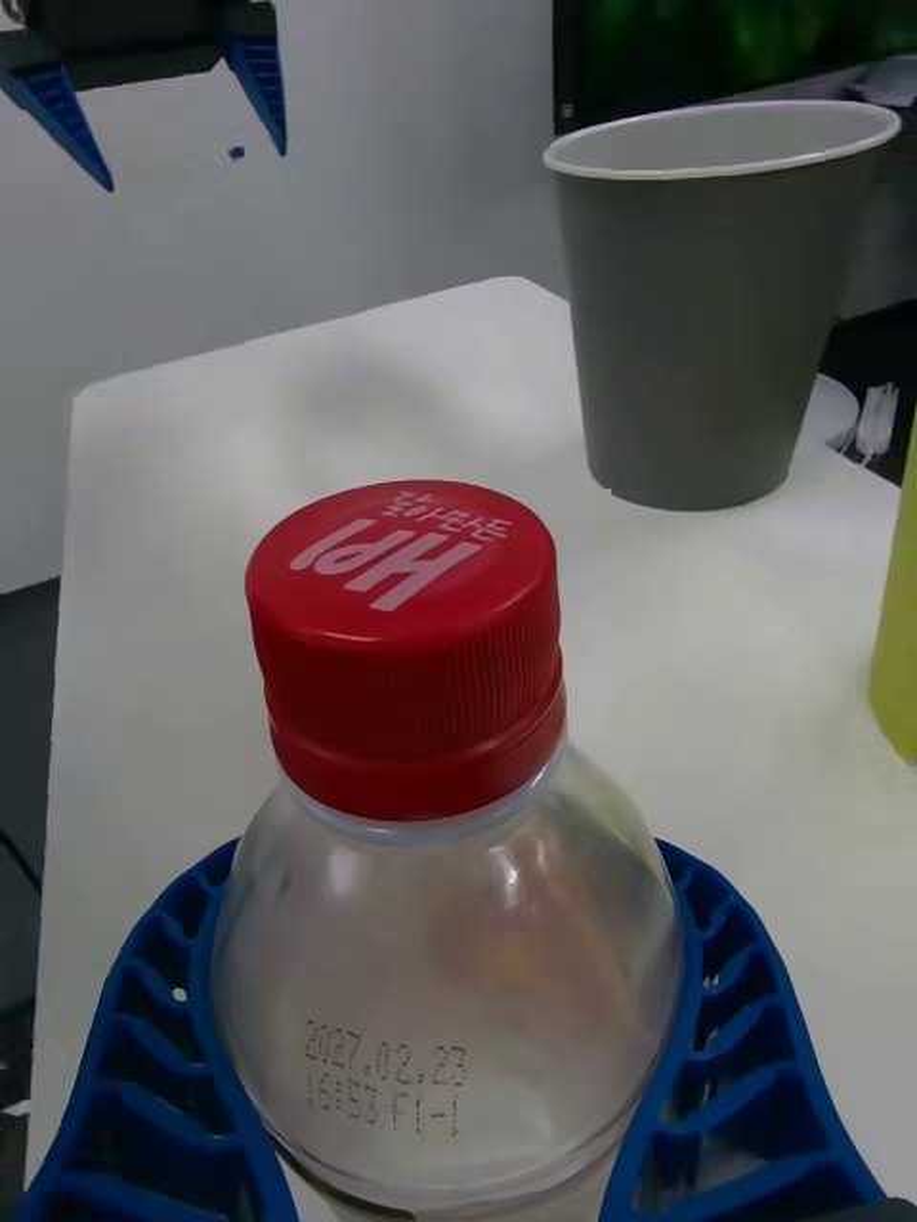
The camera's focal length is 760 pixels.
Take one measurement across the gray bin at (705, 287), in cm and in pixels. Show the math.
True size ≈ 28.0 cm
Edge pixels: (717, 106), (772, 490)
Size in the image = √((772 − 717)² + (490 − 106)²) = 388 px
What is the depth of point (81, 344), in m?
1.645
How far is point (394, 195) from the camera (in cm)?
173.5
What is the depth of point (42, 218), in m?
1.493
